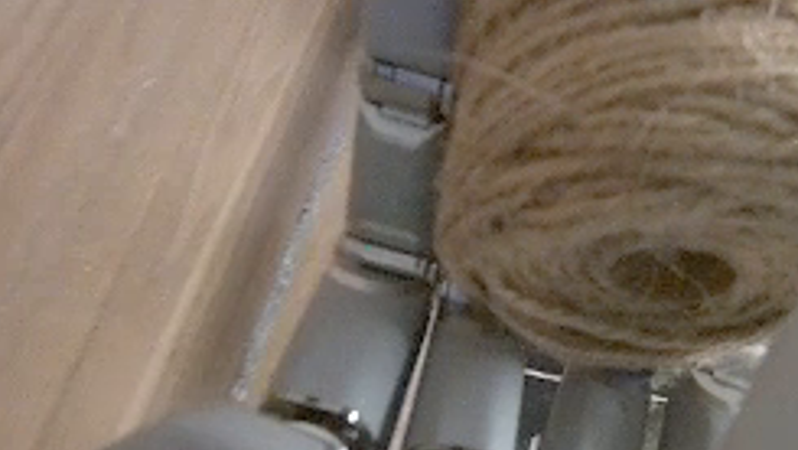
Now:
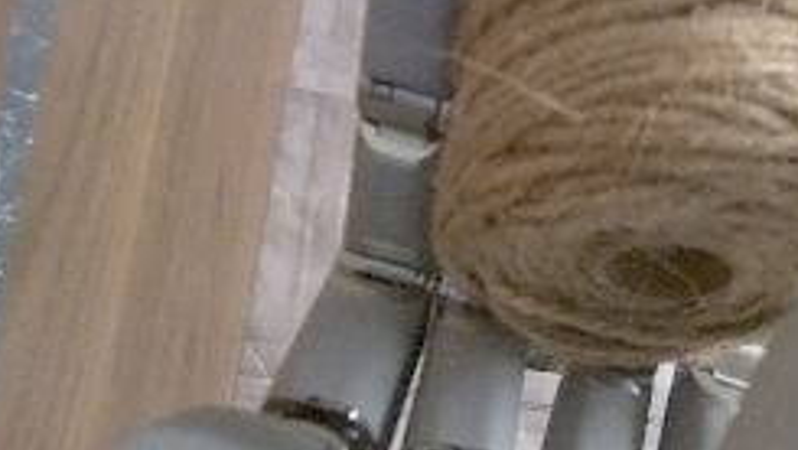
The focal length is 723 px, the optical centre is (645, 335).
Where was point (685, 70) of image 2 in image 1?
moved
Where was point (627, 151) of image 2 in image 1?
moved
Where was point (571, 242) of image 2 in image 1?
moved
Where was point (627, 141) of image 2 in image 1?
moved
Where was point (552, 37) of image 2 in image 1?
moved
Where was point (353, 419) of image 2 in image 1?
on the gripper
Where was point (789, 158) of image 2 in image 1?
moved
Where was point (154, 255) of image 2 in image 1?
out of view
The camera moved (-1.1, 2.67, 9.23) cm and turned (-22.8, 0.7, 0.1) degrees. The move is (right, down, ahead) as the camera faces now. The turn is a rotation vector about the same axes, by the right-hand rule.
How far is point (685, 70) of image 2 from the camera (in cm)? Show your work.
Same point in image 1: it moved, so can't triangulate
Depth by eye ≈ 8.5 cm
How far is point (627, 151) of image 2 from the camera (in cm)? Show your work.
Same point in image 1: it moved, so can't triangulate
Depth by eye ≈ 8.5 cm
